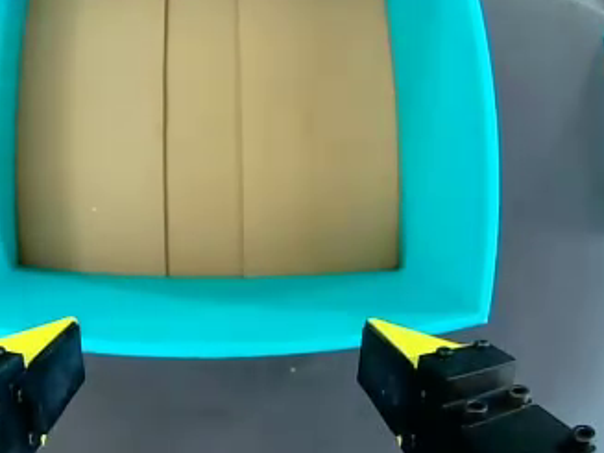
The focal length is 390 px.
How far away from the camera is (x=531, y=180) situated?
401 mm

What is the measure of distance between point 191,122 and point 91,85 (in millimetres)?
97

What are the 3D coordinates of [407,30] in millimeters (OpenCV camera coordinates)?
(100, -167, 307)

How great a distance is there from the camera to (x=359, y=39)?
333mm

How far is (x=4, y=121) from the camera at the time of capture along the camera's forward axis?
257mm

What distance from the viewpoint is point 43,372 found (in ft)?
0.252

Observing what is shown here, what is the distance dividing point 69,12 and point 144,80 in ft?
0.351

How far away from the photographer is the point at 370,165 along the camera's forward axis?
351mm

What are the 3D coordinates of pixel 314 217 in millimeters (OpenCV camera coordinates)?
(11, -8, 345)

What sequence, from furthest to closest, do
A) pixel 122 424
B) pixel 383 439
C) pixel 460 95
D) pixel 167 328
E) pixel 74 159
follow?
pixel 383 439, pixel 122 424, pixel 74 159, pixel 460 95, pixel 167 328

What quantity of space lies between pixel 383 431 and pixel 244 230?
28.6 centimetres

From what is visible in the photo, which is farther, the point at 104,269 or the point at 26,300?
the point at 104,269

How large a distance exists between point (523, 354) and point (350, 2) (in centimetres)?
46.3

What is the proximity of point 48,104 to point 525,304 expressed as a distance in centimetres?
56.1

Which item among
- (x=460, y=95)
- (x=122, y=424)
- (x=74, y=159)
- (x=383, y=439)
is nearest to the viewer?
(x=460, y=95)

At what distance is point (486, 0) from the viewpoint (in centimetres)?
36.5

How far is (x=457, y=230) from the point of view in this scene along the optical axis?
271 millimetres

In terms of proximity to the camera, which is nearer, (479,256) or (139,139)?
(479,256)

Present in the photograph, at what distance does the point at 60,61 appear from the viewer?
27.7 cm

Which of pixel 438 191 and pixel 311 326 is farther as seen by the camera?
pixel 438 191

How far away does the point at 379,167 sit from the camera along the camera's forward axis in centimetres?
35.3

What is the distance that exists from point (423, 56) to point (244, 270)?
9.31 inches

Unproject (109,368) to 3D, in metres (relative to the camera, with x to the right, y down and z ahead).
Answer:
(-0.178, 0.145, 0.330)
